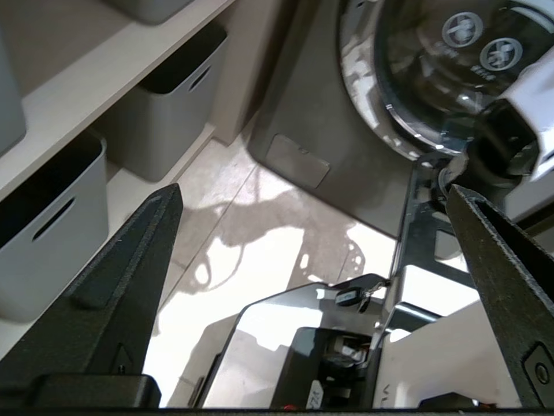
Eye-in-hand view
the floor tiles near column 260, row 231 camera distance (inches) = 39.9
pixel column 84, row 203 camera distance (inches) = 23.7
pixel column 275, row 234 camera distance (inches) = 40.2
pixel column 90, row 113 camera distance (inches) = 19.8
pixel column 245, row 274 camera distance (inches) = 36.9
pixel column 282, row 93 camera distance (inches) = 33.0
